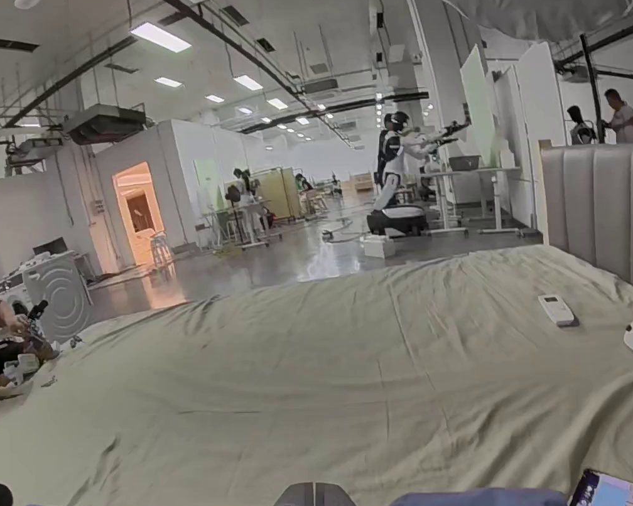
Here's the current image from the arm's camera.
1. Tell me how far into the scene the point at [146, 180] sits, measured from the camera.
7.35 m
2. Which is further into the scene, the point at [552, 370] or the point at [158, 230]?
The point at [158, 230]
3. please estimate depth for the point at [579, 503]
0.23 m
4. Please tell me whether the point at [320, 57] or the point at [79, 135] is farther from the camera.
The point at [320, 57]
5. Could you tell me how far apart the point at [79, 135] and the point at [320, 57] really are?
5.39 m
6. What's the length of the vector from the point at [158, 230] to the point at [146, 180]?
1.18 m
